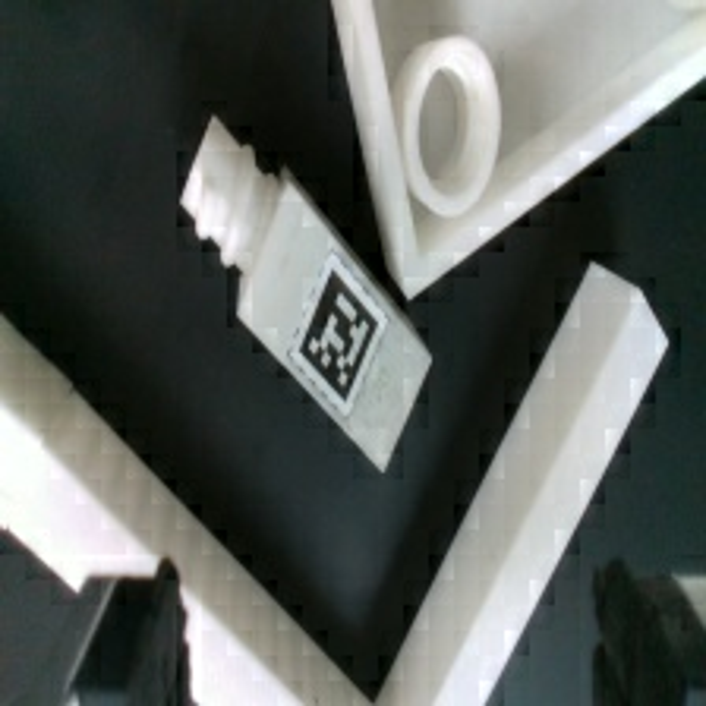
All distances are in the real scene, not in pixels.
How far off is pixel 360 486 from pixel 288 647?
46mm

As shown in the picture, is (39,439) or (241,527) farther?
(241,527)

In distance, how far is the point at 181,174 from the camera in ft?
0.578

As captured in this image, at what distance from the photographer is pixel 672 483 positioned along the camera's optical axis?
24.6 centimetres

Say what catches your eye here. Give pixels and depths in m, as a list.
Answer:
- wide white rimmed panel [474,127]: 0.174 m
- white leg [316,291]: 0.164 m

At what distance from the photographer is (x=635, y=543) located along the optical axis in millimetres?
247

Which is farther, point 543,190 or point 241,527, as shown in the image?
point 241,527

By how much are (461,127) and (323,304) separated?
0.065m

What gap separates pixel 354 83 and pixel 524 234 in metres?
0.082

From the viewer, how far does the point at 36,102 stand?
0.164m

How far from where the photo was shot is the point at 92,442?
0.171m

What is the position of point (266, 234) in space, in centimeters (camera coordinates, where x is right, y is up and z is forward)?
(-2.9, 2.0, 15.9)

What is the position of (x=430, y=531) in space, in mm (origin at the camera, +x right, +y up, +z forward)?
(32, -46, 221)

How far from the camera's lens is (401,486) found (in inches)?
8.44

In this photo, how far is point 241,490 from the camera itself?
0.657 ft

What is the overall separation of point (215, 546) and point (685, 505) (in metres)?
0.227

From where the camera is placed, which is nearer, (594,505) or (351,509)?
(351,509)

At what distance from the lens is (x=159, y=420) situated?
0.189 metres
